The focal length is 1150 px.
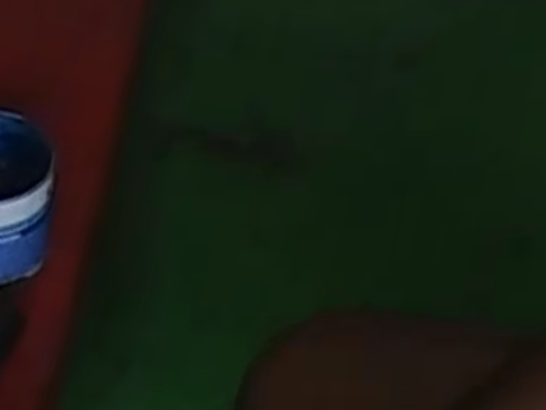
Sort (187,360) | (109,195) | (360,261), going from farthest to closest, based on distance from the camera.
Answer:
(360,261) → (187,360) → (109,195)

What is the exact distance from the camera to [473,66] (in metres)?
1.712

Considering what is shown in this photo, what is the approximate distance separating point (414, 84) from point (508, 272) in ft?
1.258

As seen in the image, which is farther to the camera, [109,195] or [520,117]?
[520,117]

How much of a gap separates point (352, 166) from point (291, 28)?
0.242 m

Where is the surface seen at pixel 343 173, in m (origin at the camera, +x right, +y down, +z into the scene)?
(0.101, -0.045, 1.693)

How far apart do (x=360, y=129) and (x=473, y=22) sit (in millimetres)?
218

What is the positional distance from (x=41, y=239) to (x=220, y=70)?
2.490 feet

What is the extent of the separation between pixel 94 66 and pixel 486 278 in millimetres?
944

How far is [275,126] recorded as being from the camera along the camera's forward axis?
1626 mm

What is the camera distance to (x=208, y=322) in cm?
141.3

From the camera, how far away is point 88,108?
1128 millimetres

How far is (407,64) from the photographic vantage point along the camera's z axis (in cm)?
167.0

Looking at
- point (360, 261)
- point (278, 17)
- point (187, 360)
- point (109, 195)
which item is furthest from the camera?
point (360, 261)

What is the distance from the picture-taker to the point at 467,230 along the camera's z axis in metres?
1.834

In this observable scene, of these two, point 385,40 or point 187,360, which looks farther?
point 385,40

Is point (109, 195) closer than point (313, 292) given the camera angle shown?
Yes

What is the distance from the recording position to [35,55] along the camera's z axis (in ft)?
3.766

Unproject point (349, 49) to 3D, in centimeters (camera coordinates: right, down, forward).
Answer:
(10.6, -21.8, 162.8)

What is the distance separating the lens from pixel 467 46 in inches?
66.49

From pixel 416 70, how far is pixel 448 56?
0.051m

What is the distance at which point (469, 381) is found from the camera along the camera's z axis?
0.554m

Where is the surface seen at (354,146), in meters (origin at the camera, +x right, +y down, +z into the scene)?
(0.115, -0.084, 1.683)
